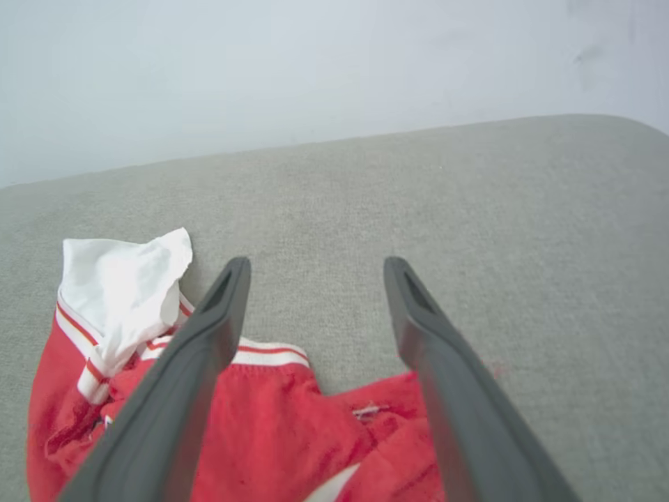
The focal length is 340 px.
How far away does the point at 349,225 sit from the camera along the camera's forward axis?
0.291 meters

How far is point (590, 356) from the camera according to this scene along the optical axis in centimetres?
19.2

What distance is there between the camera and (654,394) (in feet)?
0.573

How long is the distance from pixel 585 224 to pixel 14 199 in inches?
26.68

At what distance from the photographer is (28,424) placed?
175 mm

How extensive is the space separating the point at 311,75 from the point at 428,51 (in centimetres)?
18.1

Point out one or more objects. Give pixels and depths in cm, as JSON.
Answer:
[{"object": "garment", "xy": [274, 432], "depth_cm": 14.7}]

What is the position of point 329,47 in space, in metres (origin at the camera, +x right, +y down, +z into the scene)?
(-0.007, -0.313, 0.515)

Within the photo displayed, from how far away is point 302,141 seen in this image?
24.24 inches

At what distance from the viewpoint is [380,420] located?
16.3 centimetres

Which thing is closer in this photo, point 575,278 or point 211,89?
point 575,278

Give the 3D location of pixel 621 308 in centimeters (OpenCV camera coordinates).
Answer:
(17.5, 3.5, 21.1)

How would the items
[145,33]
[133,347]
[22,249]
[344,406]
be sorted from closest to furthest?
1. [344,406]
2. [133,347]
3. [22,249]
4. [145,33]

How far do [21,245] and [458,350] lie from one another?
45.1 cm

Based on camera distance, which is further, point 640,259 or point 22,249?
point 22,249

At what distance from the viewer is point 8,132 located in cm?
61.6

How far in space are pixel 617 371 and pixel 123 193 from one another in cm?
47.7

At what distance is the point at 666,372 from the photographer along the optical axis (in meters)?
0.182
